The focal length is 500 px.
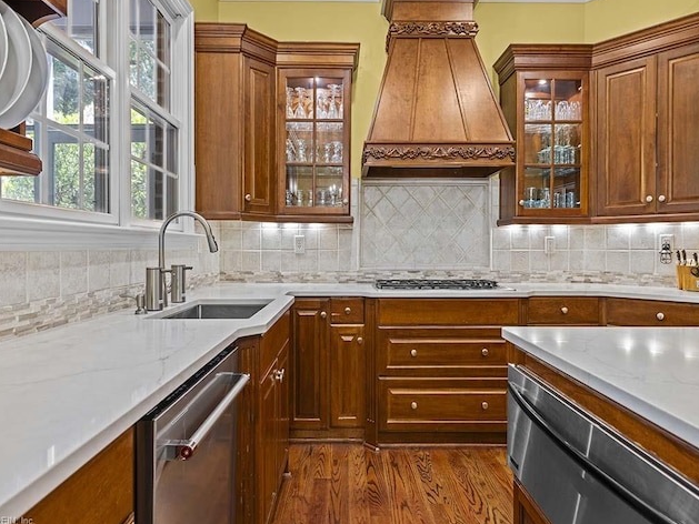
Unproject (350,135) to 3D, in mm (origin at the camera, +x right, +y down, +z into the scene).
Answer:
(8, -859, 3410)

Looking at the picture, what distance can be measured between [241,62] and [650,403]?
296 cm

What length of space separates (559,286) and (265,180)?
2.06 meters

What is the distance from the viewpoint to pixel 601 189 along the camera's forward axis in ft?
11.0

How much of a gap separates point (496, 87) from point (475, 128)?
0.87 m

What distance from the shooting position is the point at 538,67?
133 inches

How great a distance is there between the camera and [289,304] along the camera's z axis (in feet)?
8.32

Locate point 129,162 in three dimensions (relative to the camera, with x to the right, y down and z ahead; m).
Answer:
(-0.99, -0.45, 2.24)

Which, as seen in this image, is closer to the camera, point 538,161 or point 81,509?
point 81,509

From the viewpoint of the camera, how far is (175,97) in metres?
2.95

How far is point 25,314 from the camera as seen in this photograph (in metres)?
1.49

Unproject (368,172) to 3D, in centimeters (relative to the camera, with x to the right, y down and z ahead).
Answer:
(13, -62, 345)

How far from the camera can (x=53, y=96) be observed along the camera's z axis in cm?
178

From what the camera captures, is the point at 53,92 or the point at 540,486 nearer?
the point at 540,486

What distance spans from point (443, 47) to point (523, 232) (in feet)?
4.69

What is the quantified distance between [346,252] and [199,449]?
2.54m

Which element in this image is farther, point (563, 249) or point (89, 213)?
point (563, 249)

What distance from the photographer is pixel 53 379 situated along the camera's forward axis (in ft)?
3.25

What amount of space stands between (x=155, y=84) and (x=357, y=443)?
2373mm

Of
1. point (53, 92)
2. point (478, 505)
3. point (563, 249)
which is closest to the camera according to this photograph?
point (53, 92)

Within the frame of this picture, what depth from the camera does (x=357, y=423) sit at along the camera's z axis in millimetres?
3065

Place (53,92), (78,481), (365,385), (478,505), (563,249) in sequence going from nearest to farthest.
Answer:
(78,481) → (53,92) → (478,505) → (365,385) → (563,249)

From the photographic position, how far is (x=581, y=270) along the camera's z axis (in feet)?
12.1
